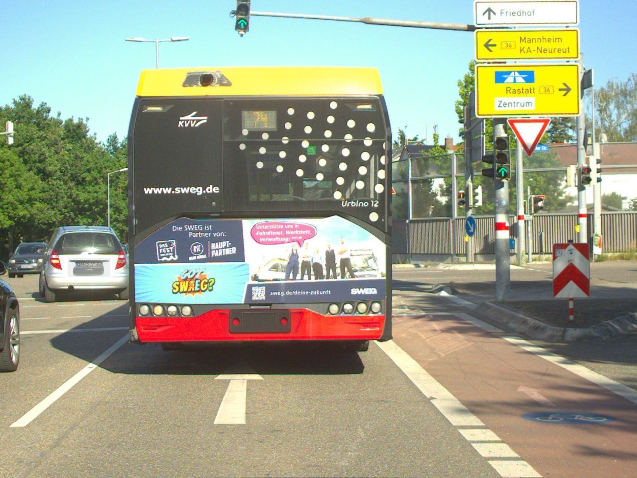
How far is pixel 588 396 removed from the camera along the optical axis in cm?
1225

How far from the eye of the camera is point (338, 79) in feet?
42.1

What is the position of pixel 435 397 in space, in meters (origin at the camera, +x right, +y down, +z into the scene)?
(1.04, 1.40, 12.14)

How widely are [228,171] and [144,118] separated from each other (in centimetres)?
94

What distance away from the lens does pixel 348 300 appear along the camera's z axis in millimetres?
12795

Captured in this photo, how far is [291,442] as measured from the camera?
31.3 feet

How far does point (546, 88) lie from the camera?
26.1 m

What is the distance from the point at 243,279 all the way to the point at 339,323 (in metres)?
0.98

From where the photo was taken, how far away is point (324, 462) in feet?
29.1

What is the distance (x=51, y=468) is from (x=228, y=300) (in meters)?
4.35

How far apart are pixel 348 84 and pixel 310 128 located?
0.56 meters

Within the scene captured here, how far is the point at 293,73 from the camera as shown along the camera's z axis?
1278cm

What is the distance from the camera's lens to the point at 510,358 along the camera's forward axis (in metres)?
15.7

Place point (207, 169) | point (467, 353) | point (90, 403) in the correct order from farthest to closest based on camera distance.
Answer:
1. point (467, 353)
2. point (207, 169)
3. point (90, 403)

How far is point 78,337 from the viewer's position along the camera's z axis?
18.9 meters

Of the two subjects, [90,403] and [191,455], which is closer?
[191,455]

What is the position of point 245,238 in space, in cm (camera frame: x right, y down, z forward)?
(-68, -1, 1265)

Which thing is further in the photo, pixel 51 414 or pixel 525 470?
pixel 51 414

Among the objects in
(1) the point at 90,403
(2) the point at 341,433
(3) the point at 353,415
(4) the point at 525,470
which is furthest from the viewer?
(1) the point at 90,403

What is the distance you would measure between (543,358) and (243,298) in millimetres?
4444

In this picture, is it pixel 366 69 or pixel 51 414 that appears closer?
pixel 51 414

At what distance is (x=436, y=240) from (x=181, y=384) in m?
56.1

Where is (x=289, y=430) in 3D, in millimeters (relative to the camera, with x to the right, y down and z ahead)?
(-215, 1409, 10150)
